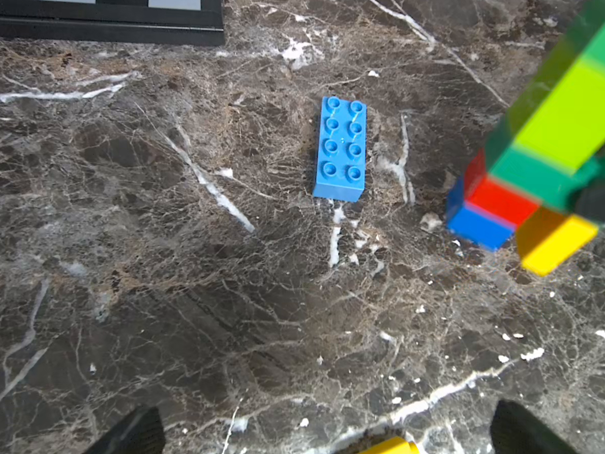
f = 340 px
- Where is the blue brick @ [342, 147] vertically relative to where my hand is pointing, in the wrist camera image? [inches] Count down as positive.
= -1.1
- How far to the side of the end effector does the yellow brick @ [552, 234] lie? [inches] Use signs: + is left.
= -4.9
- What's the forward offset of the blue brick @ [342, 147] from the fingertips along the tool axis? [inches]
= 6.3
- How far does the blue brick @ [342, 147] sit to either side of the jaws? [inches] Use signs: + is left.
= -0.5
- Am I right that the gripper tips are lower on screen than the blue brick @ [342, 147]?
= yes
